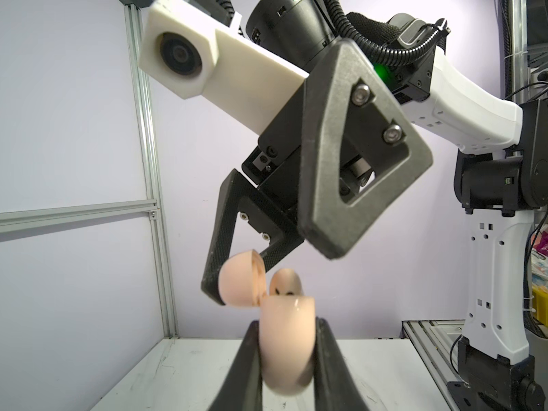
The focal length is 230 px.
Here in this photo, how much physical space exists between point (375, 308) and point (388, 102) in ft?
2.314

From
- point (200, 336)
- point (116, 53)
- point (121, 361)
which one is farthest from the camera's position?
point (200, 336)

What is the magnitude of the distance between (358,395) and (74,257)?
2.142 feet

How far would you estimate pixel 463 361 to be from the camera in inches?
13.62

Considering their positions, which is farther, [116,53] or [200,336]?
[200,336]

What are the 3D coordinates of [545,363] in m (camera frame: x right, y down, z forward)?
(0.572, 0.309, 0.450)

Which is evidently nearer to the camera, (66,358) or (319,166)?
(319,166)

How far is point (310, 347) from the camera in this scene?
0.256 ft

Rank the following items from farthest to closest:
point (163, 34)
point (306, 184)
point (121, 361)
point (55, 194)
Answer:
point (121, 361) → point (55, 194) → point (163, 34) → point (306, 184)

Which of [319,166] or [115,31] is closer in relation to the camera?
[319,166]

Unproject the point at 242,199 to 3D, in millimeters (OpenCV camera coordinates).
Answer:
(-20, -4, 154)

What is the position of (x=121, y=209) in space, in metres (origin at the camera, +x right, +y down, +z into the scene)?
(-0.393, 0.009, 0.628)

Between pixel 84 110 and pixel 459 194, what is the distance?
2.572 ft

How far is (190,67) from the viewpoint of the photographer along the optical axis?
123 mm

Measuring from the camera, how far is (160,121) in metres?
0.741

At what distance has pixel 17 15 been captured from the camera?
1.489 ft

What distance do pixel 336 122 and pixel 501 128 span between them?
1.008ft

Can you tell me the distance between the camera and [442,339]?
562 mm

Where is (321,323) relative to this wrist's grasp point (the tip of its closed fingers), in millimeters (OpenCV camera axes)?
(13, -7, -5)

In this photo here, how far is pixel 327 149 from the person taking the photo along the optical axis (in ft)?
0.254

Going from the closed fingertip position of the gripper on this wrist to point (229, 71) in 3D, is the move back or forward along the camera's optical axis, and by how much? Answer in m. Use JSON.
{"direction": "forward", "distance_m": 0.031}

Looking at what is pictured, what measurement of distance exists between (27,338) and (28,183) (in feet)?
0.859

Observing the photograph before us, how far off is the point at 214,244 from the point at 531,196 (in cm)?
36.6

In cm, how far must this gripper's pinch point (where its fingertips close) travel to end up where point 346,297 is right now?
65.9

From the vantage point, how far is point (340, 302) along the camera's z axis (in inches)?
27.05

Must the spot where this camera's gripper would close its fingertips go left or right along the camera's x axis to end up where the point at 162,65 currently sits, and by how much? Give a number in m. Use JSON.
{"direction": "left", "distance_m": 0.063}

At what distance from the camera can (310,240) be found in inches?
2.60
